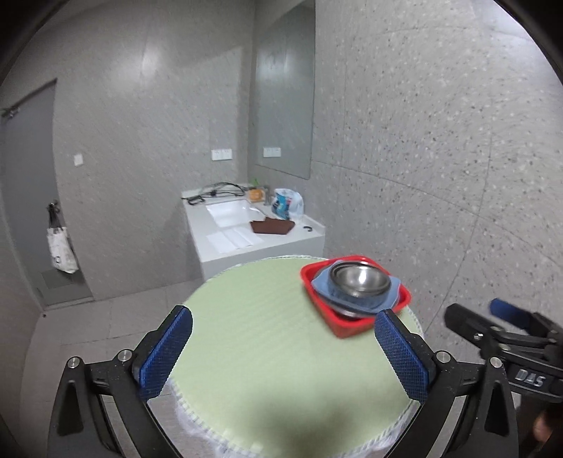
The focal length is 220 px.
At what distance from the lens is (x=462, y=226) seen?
1.465 ft

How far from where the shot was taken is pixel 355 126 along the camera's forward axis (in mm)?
691

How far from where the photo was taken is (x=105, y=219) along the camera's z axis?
1.202 m

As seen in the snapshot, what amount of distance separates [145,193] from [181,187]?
280 millimetres

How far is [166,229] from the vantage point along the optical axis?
1517 millimetres

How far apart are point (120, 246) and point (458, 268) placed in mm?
1971

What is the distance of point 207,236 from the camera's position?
1.000m

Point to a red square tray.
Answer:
(352,326)

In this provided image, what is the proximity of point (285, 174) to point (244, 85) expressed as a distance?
0.888 meters

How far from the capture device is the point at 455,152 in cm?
41.3

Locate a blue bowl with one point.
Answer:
[355,303]

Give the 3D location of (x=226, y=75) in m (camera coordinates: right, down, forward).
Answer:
(-0.413, -1.243, 1.216)

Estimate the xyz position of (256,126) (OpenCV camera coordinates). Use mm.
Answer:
(-183, -819, 1350)

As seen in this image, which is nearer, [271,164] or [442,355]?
[442,355]

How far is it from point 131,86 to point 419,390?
1.771m

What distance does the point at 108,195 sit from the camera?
3.772 feet

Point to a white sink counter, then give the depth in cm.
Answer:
[246,229], 107.9 cm

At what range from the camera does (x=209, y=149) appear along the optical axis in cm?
143.7

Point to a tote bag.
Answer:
(62, 247)

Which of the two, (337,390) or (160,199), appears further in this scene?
(160,199)

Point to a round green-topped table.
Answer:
(267,352)

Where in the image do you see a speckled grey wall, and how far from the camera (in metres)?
[440,159], 0.461 metres
